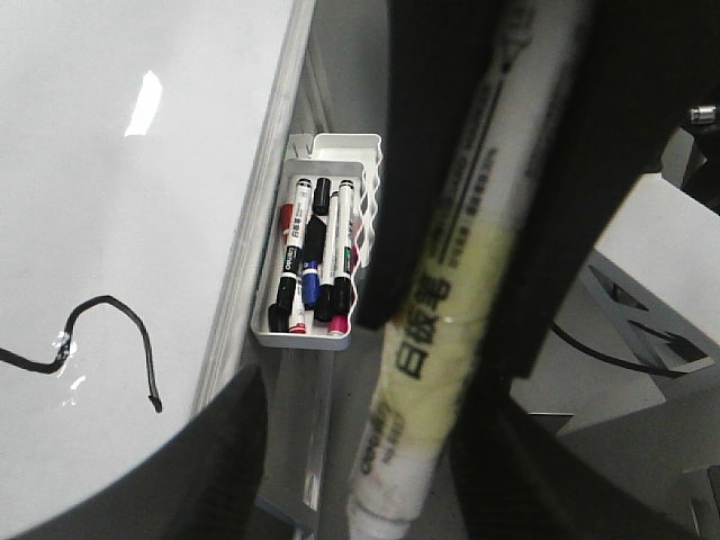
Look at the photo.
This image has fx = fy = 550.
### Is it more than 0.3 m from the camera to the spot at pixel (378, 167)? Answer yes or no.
yes

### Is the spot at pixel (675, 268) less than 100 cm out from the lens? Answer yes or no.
yes

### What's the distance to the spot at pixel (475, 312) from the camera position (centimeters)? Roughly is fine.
That's 9 cm.

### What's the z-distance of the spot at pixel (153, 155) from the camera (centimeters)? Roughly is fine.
Depth: 32 cm.

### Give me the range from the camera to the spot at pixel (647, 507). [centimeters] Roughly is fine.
About 7 cm from the camera.

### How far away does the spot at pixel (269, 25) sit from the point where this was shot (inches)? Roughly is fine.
That's 17 in.

